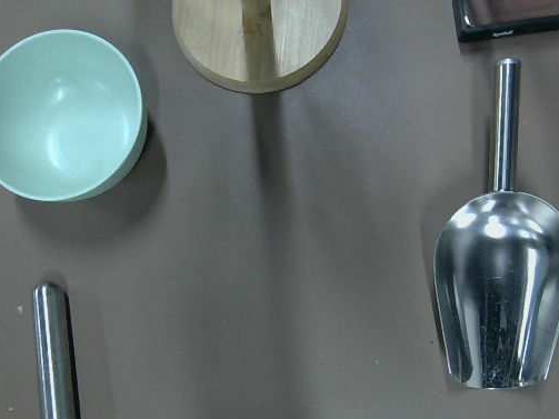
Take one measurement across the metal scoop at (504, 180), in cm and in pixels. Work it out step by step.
Real size ≈ 23.3 cm
Endpoints: (504, 59), (504, 387)
Apparent size = 387 - 59 = 328 px
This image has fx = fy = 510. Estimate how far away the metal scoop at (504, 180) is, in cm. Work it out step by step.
Distance = focal length × real size / apparent size = 510 × 23.3 / 328 = 36.2 cm
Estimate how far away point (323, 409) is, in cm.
39.9
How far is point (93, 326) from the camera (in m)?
0.423
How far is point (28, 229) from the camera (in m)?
0.437
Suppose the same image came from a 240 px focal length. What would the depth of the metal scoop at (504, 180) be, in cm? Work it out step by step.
Distance = focal length × real size / apparent size = 240 × 23.3 / 328 = 17.0 cm
